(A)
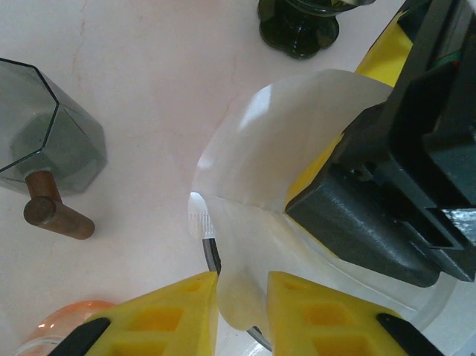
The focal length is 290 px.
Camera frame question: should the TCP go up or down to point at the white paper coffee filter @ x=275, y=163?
up

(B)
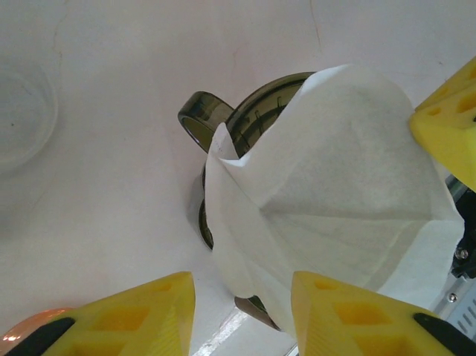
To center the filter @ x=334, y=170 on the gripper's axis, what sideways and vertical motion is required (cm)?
4.1 centimeters to the right / 1.8 centimeters up

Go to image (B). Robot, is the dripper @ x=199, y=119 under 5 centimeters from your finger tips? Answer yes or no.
no

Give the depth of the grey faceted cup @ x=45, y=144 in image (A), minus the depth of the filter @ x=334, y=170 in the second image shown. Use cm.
6.0 centimeters

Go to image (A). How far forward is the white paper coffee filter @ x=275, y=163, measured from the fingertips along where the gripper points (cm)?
around 5.2 centimeters

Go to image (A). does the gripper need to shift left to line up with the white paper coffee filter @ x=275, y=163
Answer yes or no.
no

